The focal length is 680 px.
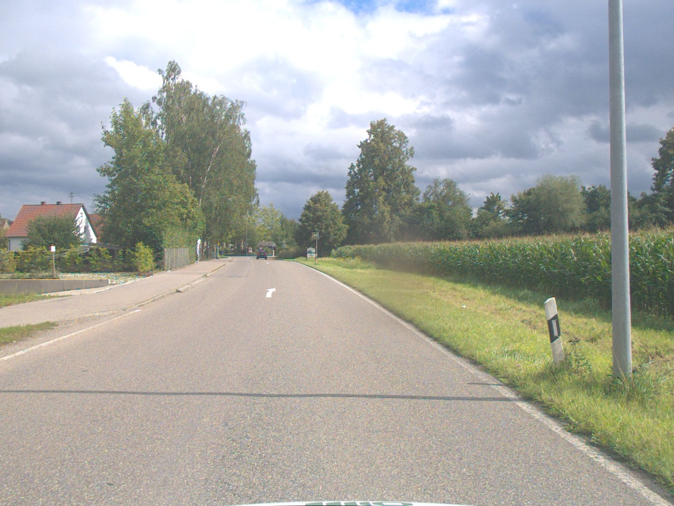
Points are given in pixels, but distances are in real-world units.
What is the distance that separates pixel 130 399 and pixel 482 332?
728 cm

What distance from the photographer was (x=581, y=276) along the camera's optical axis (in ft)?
67.6

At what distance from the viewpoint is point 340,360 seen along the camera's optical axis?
9.62m

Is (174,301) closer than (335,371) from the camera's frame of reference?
No

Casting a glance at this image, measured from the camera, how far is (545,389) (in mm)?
7258

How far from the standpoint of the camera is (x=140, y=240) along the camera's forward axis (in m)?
40.8

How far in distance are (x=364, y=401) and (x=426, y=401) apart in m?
0.65

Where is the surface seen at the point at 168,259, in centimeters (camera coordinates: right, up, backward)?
(-995, -38, -3998)

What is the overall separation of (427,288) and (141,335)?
16.5 m

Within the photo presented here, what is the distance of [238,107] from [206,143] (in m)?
6.90

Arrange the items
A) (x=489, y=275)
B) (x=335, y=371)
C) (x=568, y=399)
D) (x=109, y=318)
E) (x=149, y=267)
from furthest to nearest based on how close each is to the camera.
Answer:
1. (x=149, y=267)
2. (x=489, y=275)
3. (x=109, y=318)
4. (x=335, y=371)
5. (x=568, y=399)

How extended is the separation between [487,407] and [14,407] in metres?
4.61

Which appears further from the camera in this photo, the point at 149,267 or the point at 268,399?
the point at 149,267

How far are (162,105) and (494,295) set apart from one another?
54.5 metres

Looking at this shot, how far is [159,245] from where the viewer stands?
38.4 meters

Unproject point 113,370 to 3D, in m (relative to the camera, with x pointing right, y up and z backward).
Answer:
(-2.87, -1.44, -8.68)

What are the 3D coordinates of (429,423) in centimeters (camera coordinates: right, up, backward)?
(83, -146, -616)

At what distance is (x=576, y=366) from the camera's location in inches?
308

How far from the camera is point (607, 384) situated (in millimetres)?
7087

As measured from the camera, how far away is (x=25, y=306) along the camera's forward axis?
18650 millimetres

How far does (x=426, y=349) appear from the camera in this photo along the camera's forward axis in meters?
10.9

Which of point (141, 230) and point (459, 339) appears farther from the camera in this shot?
point (141, 230)

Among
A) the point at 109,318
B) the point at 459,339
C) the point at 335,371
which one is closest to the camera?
the point at 335,371
